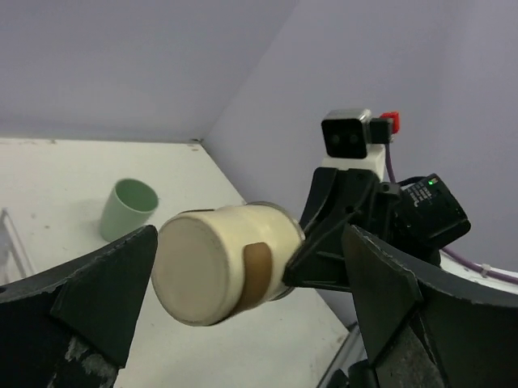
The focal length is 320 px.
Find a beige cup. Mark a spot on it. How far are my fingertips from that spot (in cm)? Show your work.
Where the fingertips would meet: at (246, 248), depth ~ 14.8 cm
Beige cup: at (222, 258), depth ~ 15.9 cm
Ahead = object depth - fingertip depth = 15.9 - 14.8 = 1.1 cm
Right of the fingertips ~ -1.3 cm
Down from the fingertips ~ 0.7 cm
Total distance = sqrt(ahead**2 + right**2 + down**2) = sqrt(1.1**2 + (-1.3)**2 + 0.7**2) = 1.8 cm
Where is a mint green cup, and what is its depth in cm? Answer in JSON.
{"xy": [142, 204], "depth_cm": 56.6}
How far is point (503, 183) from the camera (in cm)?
66.6
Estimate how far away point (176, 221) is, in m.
0.175
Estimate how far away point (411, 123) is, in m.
0.744
